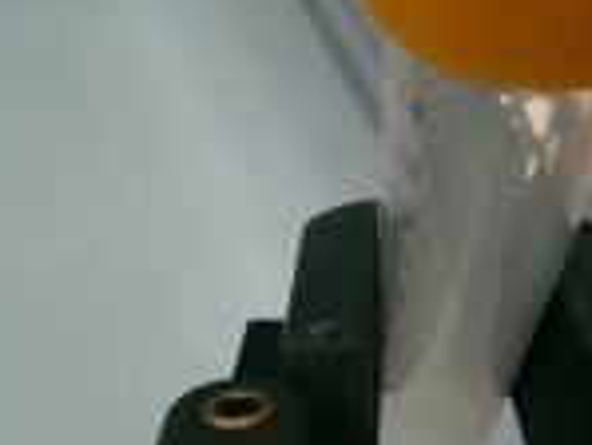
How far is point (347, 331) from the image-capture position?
7.2 centimetres

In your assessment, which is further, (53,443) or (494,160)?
(53,443)

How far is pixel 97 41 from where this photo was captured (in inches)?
11.44

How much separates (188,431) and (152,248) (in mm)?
193

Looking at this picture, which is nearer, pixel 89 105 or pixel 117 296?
pixel 117 296

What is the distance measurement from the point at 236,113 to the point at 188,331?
0.235 feet

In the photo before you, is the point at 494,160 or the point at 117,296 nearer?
the point at 494,160

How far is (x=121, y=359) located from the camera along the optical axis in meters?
0.241

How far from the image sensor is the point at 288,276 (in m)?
0.246

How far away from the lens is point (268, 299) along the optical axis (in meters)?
0.243

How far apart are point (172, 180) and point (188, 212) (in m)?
0.012

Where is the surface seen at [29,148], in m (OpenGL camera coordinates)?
(-0.082, 0.023, -0.275)

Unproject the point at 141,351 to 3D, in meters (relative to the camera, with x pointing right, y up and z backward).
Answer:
(-0.042, -0.035, -0.241)

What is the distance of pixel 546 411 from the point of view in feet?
0.274

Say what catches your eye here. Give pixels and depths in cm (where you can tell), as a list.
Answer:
- clear graduated tube (482,268)
- white table (9,129): 27.9 cm

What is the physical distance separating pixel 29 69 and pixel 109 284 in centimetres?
8.4

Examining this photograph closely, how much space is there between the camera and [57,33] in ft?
0.965

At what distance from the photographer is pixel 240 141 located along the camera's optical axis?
267mm
